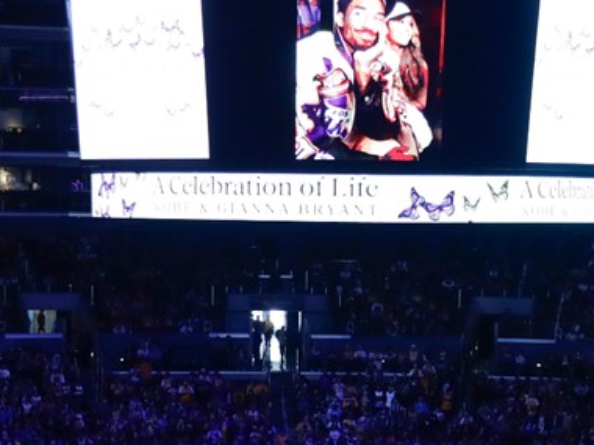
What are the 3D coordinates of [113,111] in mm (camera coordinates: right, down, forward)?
(-3591, -2169, 29672)

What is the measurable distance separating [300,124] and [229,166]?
70.1 inches

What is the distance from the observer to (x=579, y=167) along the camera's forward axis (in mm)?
29906

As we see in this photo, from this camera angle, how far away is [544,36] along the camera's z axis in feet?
94.5

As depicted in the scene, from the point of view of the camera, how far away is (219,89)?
28.8 meters

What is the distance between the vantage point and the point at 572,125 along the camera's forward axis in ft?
96.9

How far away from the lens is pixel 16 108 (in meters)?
45.5

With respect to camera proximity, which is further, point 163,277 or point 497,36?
point 163,277

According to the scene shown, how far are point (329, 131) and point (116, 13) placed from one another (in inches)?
187

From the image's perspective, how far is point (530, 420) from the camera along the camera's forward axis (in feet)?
105

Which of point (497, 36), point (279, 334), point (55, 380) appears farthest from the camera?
point (279, 334)

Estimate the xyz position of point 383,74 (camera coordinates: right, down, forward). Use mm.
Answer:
(1607, -2751, 28162)

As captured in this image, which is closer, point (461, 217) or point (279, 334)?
point (461, 217)

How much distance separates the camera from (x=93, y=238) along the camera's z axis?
42.6m

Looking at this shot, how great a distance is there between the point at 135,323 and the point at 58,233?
5391mm

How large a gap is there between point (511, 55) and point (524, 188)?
276 centimetres

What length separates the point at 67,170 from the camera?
44.6 metres

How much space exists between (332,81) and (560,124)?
468 centimetres

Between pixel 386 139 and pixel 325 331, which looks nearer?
pixel 386 139

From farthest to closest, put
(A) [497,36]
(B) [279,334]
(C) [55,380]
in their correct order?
(B) [279,334], (C) [55,380], (A) [497,36]

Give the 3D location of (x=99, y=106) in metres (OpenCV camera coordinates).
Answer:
(-3.88, -2.27, 29.80)

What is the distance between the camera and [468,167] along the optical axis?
2888 cm

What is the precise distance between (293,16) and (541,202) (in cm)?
624
